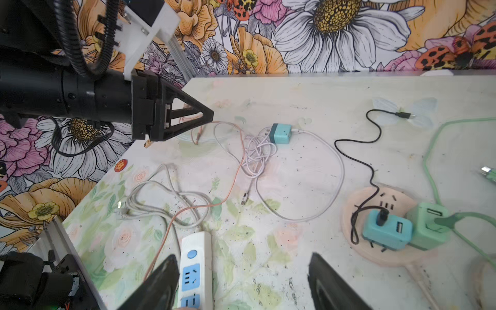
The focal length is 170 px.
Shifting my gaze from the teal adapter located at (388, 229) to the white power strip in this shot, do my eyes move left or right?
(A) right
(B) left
(B)
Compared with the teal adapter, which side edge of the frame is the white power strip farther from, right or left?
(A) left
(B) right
(B)
